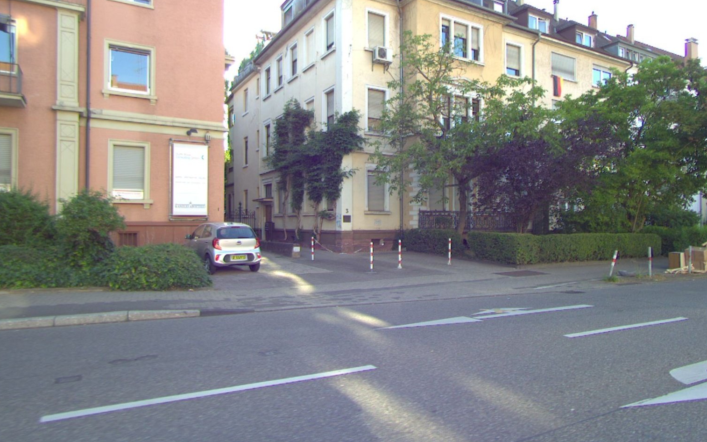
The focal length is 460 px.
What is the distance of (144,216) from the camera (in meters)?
16.7

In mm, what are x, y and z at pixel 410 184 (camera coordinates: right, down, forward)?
(2682, -1684, 21838)

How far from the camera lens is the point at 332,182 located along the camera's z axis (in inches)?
827

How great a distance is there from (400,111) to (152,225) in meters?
10.4

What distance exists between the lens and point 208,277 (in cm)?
1146

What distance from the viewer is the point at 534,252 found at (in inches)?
650

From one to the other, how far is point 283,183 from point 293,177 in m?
2.30

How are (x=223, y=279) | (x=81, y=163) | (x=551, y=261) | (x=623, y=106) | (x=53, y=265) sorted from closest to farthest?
1. (x=53, y=265)
2. (x=223, y=279)
3. (x=81, y=163)
4. (x=551, y=261)
5. (x=623, y=106)

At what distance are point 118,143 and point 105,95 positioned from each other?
5.41ft

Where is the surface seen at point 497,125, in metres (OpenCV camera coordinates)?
(4.88, -3.11, 15.60)

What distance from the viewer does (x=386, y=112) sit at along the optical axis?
58.6 feet

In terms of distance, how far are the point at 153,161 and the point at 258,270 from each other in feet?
20.8

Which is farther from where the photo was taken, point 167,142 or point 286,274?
point 167,142

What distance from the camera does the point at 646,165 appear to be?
60.7ft

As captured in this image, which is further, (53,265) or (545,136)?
(545,136)

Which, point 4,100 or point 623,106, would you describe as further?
point 623,106

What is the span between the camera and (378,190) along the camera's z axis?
72.8 ft

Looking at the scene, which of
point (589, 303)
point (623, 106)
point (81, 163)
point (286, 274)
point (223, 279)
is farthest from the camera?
point (623, 106)

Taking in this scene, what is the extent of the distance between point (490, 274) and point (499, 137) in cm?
632

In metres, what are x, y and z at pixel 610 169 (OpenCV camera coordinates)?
(11.65, -2.25, 20.97)

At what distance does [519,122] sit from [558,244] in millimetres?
4613

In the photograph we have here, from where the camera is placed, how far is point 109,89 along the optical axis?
52.6 feet

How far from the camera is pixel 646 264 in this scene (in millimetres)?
16982
